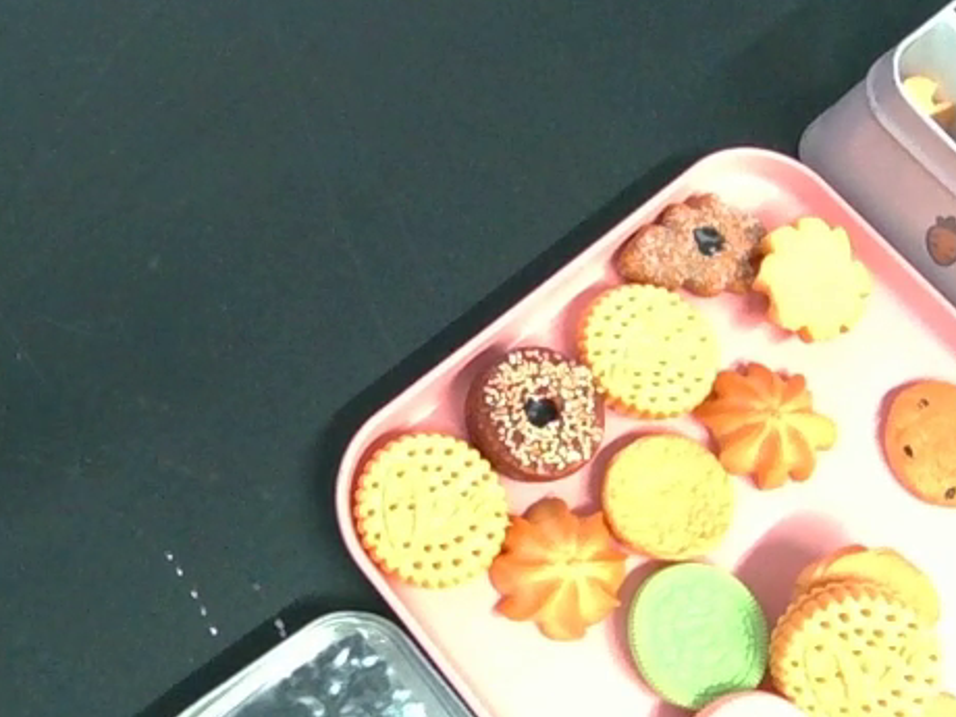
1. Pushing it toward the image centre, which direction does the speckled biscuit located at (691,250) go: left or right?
Left.
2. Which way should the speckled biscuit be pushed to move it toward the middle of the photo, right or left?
Left.
